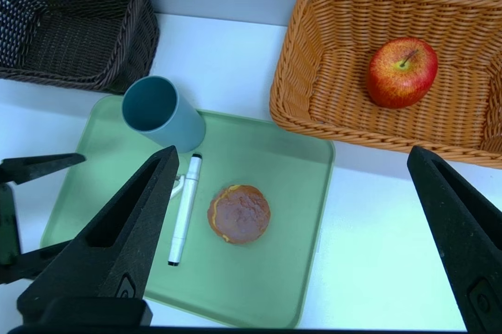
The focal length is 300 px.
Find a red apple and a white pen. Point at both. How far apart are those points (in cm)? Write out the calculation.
Red apple: at (403, 65), depth ≈ 34.2 cm
White pen: at (188, 195), depth ≈ 41.4 cm
Offset across the image ≈ 30.5 cm
Depth offset = 41.4 − 34.2 = 7.2 cm
Total distance = √(offset across the image² + depth offset²) = √(30.5² + 7.2²) = 31.3 cm
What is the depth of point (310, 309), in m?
0.367
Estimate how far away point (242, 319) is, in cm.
37.4
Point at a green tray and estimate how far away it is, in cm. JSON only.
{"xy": [237, 284], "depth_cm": 38.6}
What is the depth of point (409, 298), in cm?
35.4
